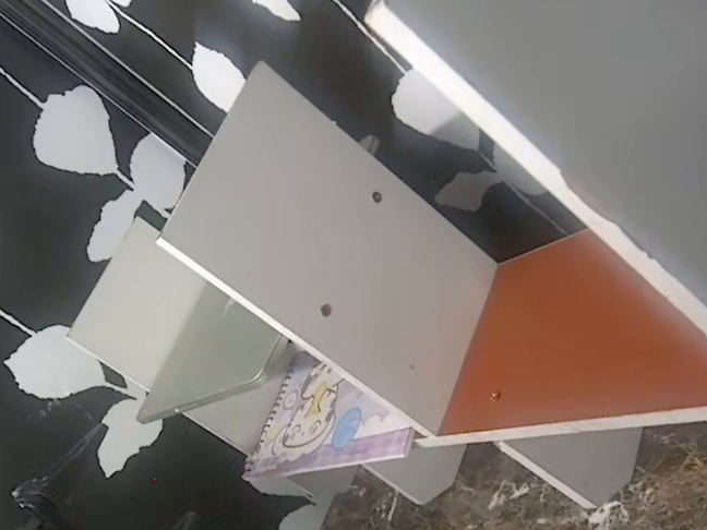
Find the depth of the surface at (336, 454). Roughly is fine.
25 in.
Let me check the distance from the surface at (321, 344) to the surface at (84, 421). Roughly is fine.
16 in.
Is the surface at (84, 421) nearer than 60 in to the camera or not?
Yep.
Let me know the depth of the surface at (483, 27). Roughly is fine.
11 in.
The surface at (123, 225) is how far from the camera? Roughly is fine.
33 in.
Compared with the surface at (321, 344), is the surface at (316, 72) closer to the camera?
Nope.
